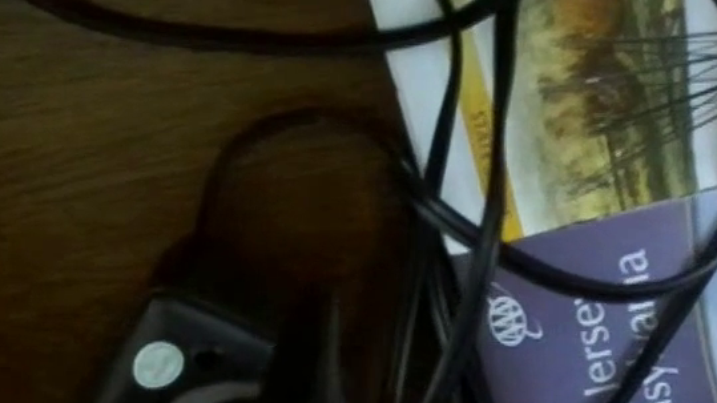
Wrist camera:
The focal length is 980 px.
I need the actual distance from the point at [479, 248] to the pale round sticker near [158, 366], not the on-screen one. Reply in plain English.
Answer: Roughly 8.1 centimetres.
Check the photo: how much farther is the point at [335, 131] than the pale round sticker near [158, 366]? Reply in plain English.
Answer: I'd say 3.4 centimetres.
Estimate the camera's range to the point at [547, 206]. Reply in plain English.
Answer: Roughly 23.4 centimetres from the viewpoint.
